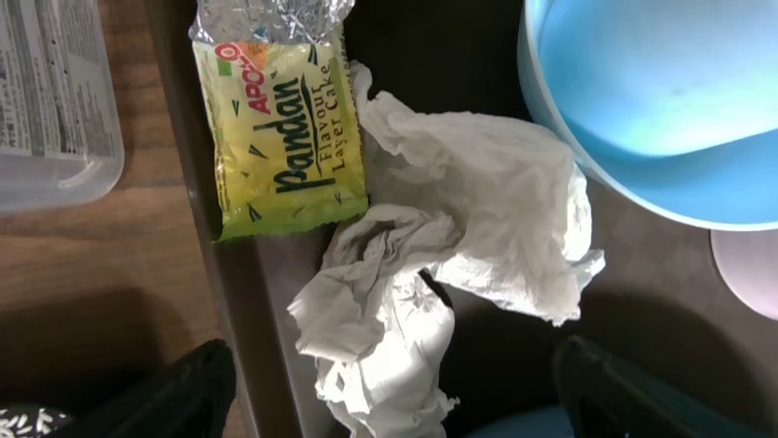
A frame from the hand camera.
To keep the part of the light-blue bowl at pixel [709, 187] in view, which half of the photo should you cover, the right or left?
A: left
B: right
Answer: A
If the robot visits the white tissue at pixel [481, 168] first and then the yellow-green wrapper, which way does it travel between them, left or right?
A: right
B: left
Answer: B
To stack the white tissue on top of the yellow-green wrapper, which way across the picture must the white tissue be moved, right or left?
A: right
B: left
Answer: B
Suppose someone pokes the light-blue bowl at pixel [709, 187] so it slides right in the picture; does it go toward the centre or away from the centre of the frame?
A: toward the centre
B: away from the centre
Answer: B
